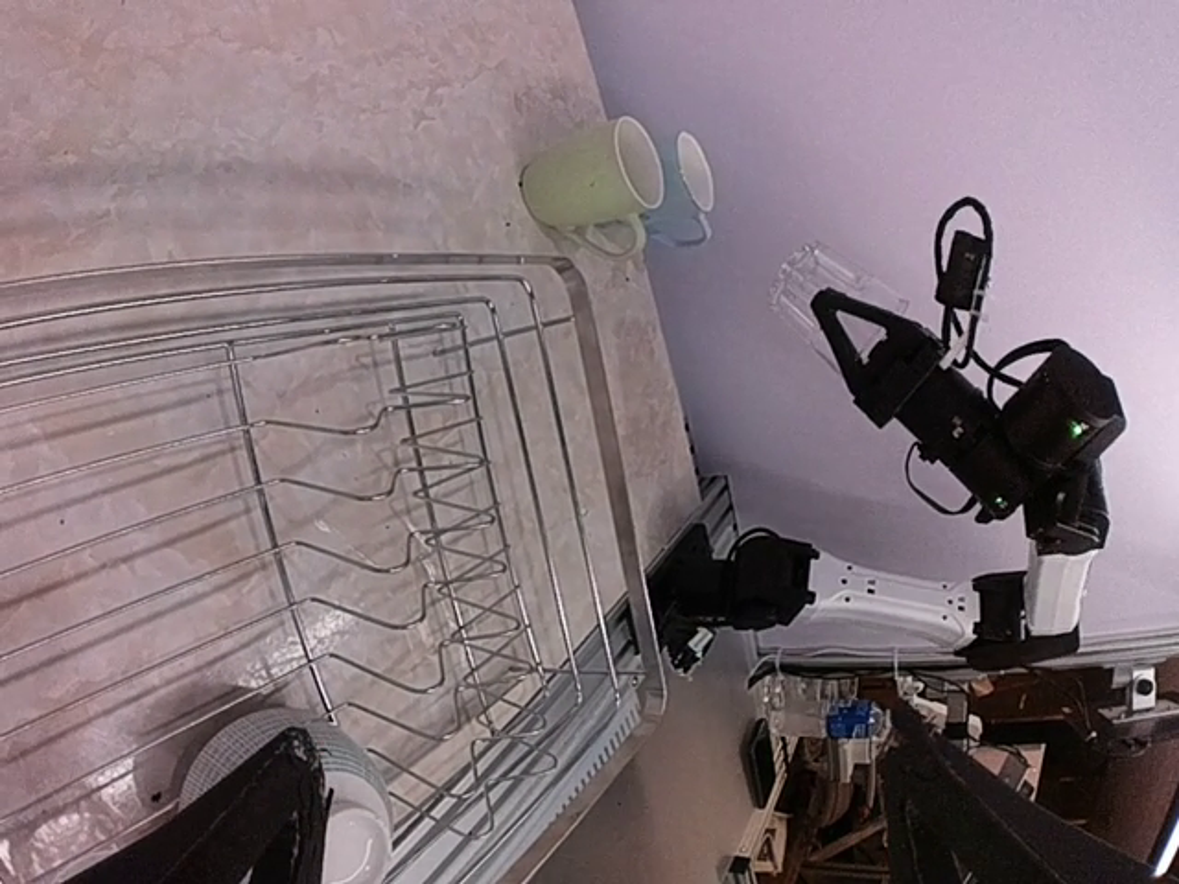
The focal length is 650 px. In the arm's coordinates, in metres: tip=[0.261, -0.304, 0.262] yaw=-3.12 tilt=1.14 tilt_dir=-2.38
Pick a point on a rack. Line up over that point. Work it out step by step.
Rack: at (317, 483)
Spot straight below the gripper: (112, 630)
Gap right in the image ≈ 0.117 m
Gap up in the image ≈ 0.081 m
Image right, in the arm's axes = (cos(yaw), sin(yaw)) = (cos(-3.12), sin(-3.12)) = (-1.000, -0.022)
Image up, in the arm's axes = (-sin(yaw), cos(yaw)) = (0.022, -1.000)
Move = gap right · image right + gap up · image up = 0.117 · (-1.000, -0.022) + 0.081 · (0.022, -1.000) = (-0.115, -0.084) m
Goal = tip + move = (0.261, -0.304) + (-0.115, -0.084) = (0.146, -0.388) m
Length of the move = √((-0.115)² + (-0.084)²) = 0.142 m
Already lined up (within 0.02 m)? 0.142 ≥ 0.02, so no
